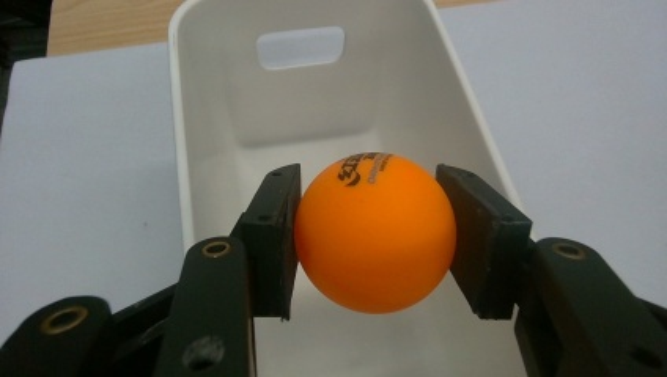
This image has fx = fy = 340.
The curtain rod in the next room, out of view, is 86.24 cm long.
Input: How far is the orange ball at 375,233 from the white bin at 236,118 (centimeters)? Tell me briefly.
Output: Best guess: 13.7 centimetres.
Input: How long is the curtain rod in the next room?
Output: The curtain rod in the next room is 86.24 cm long.
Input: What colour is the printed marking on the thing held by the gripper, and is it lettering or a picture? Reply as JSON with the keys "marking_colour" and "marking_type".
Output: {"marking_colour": "black", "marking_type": "lettering"}
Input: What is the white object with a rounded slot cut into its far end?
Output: It is a white open-topped bin with a handle hole.
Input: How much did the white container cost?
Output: Can't tell from the photo.
